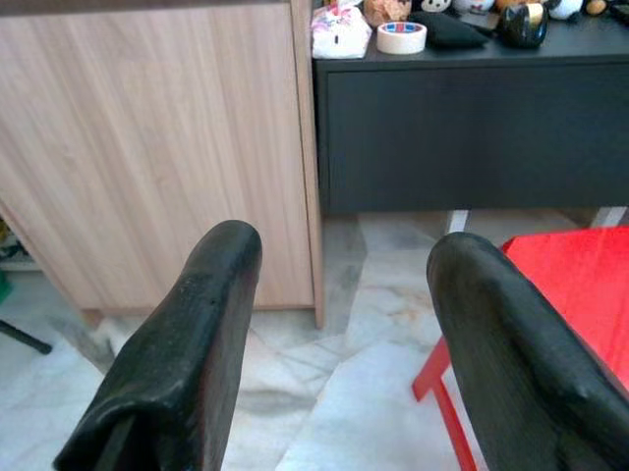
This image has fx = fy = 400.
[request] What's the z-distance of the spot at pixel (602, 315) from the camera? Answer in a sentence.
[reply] The distance between the camera and the spot at pixel (602, 315) comes out to 42.6 centimeters.
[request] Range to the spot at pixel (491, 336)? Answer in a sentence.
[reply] Seen from the camera, the spot at pixel (491, 336) lies at a depth of 7.3 centimeters.
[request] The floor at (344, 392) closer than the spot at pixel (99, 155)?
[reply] no
